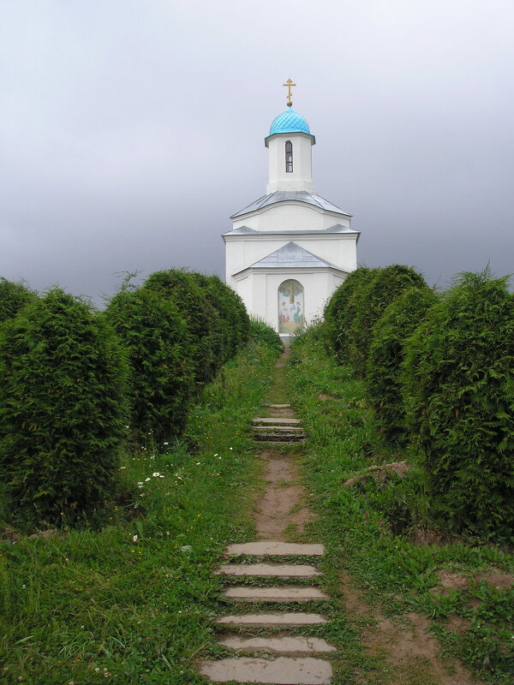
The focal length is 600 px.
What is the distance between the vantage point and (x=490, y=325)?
15.0 feet

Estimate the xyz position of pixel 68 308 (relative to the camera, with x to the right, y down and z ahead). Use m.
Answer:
(-1.61, -0.29, 5.12)

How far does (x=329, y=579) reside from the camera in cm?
432

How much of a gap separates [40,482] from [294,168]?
29181mm

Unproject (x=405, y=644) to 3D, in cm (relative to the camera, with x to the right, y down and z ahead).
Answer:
(89, 181, 358)

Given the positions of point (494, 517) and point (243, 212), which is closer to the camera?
point (494, 517)

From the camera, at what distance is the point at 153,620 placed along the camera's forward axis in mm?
3758

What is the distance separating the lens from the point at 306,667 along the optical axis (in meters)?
3.39

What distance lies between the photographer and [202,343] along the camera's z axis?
9719 mm

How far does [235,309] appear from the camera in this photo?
55.1 ft

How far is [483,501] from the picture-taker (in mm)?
4344

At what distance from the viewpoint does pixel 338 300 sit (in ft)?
46.8

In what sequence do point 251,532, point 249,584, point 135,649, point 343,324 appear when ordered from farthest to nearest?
point 343,324 > point 251,532 > point 249,584 > point 135,649

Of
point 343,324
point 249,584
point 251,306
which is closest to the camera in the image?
point 249,584

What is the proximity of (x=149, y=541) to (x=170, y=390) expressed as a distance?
2.63m

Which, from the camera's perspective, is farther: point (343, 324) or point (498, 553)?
point (343, 324)

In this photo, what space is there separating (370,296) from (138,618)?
6873 millimetres

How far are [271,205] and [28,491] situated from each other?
2653cm

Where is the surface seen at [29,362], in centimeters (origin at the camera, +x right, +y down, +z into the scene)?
(-185, 16, 484)

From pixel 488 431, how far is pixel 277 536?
2004mm

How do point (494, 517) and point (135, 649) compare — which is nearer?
point (135, 649)

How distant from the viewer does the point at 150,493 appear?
5.55m

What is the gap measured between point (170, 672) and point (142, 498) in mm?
2218
